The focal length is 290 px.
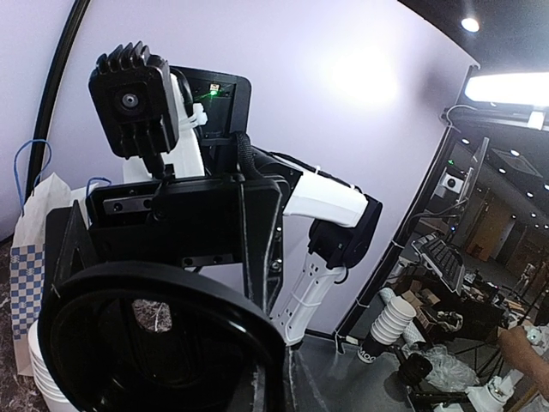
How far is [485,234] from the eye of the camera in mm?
4596

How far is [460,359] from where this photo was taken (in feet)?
7.663

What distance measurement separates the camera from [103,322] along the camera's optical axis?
0.095 metres

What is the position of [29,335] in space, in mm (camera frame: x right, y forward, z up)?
(-289, 253, -155)

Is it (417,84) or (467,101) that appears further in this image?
(417,84)

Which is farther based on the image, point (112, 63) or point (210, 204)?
point (210, 204)

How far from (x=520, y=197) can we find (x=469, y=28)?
3.928 metres

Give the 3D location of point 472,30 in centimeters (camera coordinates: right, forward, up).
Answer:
(200.8, 202.9, 173.0)

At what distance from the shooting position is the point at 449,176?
2.168 feet

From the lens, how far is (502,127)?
0.431 m

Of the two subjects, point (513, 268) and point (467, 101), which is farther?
point (513, 268)

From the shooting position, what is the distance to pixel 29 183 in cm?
65.0

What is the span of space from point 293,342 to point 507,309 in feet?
13.730

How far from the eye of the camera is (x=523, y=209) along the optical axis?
4164 millimetres

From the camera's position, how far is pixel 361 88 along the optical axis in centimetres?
62.2

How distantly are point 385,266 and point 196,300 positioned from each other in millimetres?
778

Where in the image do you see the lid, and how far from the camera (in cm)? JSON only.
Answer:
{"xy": [164, 344], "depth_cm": 9.5}

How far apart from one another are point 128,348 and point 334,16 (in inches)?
28.10
